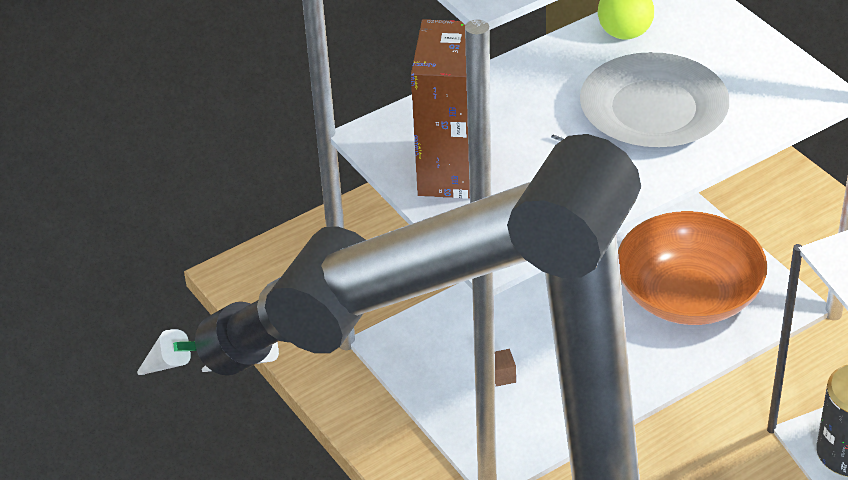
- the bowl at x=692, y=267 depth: 2.18 m.
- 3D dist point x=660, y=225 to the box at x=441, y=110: 0.53 m.
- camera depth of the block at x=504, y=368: 2.04 m.
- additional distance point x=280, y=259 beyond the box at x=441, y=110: 0.49 m.
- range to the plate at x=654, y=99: 1.91 m.
